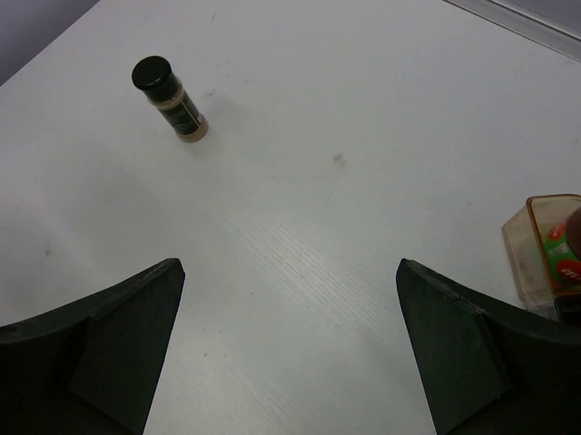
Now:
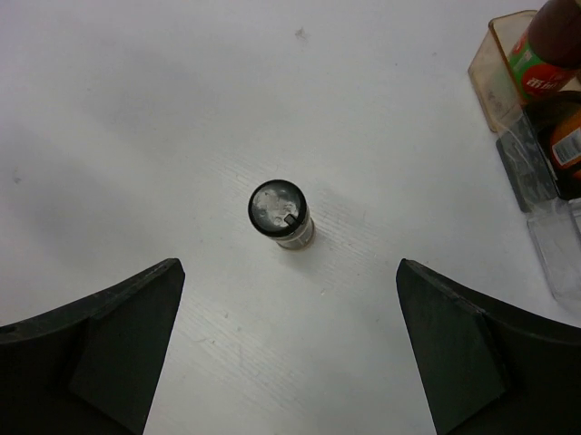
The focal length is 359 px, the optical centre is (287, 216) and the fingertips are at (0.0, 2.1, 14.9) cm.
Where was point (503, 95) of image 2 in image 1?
[535, 273]
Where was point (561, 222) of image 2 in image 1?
out of view
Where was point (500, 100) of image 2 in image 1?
[532, 275]
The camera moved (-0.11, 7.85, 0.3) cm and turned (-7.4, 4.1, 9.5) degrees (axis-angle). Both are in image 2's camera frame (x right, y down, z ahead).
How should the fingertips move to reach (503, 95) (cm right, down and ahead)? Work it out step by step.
Match in image 1: (535, 273)
Lens distortion: small
Without the rotation = (535, 273) rotated by (7.4, -4.1, -9.5) degrees = (500, 187)
Disparity in y = 187 − 95 = 92 px
Pixels from centre = 187 − 216 = -29 px
Depth = (focal length × move down − pixels from centre × move ahead) ÷ disparity = (359 × 7.85 − (-29) × 0.3) ÷ 92 = (2818.15 − (-8.7)) ÷ 92 = 2826.85 ÷ 92 = 30.7 cm
Right of the camera ≈ 18.7 cm
Down from the camera ≈ -10.5 cm
From the fingertips = (right, down, depth) − fingertips = (18.7, -10.5, 30.7) − (0.0, 2.1, 14.9) = (18.7, -12.6, 15.8) cm
If I closed now, would that point be between the fingertips? no
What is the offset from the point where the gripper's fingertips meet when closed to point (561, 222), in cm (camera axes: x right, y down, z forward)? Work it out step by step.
Match in image 1: out of view, so can't triangulate
Depth ≈ 26.4 cm
Right of the camera ≈ 20.5 cm
Down from the camera ≈ 0.5 cm
From the fingertips = (right, down, depth) − fingertips = (20.5, 0.5, 26.4) − (0.0, 2.1, 14.9) = (20.5, -1.6, 11.5) cm
If I closed now, would that point be between the fingertips? no
